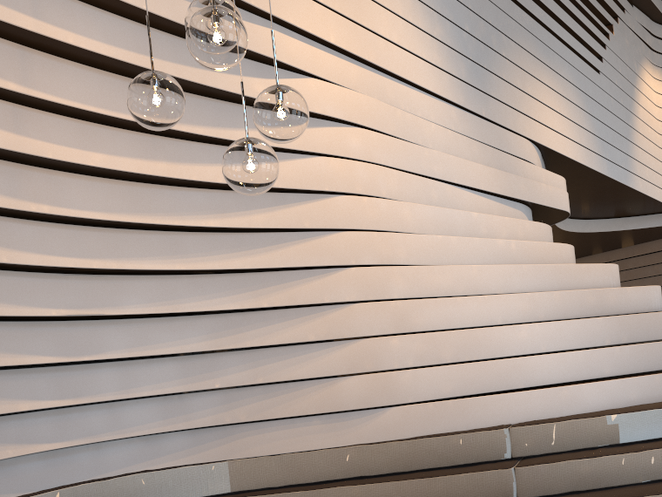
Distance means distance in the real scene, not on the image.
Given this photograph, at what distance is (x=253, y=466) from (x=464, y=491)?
3.44 feet

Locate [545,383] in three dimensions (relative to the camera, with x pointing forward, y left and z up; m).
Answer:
(4.16, -1.19, -0.74)

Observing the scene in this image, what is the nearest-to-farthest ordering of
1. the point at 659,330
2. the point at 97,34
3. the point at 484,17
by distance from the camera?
the point at 97,34 < the point at 659,330 < the point at 484,17

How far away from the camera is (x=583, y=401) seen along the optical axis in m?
4.08

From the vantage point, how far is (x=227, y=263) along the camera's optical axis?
11.7 feet

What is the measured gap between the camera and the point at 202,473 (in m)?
3.66

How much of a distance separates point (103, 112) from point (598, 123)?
5844 mm

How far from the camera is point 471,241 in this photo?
4.51 meters

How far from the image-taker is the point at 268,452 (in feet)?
12.2

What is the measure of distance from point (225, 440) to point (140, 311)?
0.81 m

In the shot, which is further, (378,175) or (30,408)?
(378,175)

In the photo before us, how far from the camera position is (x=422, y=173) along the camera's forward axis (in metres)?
4.48

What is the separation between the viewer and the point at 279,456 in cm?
372

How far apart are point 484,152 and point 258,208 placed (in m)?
2.21

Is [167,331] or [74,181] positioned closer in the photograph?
[74,181]

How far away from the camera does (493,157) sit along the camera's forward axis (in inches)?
213

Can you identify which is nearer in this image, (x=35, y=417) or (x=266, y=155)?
(x=266, y=155)

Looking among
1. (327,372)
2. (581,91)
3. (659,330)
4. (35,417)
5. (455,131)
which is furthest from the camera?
(581,91)

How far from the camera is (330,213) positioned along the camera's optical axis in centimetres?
384

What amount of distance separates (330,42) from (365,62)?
0.35 m

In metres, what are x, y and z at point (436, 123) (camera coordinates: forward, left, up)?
(4.80, -0.65, 0.75)

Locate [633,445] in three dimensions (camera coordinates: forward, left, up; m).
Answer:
(3.90, -1.60, -1.03)

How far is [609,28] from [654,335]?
16.8ft
